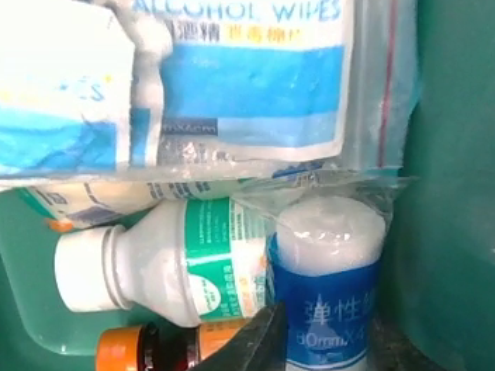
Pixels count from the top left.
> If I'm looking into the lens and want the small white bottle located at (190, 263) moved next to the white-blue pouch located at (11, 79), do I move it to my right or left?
Right.
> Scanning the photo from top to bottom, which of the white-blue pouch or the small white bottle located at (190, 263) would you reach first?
The white-blue pouch.
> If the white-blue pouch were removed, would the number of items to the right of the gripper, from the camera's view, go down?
No.
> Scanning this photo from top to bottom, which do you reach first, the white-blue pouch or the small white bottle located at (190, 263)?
The white-blue pouch.
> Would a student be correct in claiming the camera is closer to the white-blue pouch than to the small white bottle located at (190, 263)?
Yes.
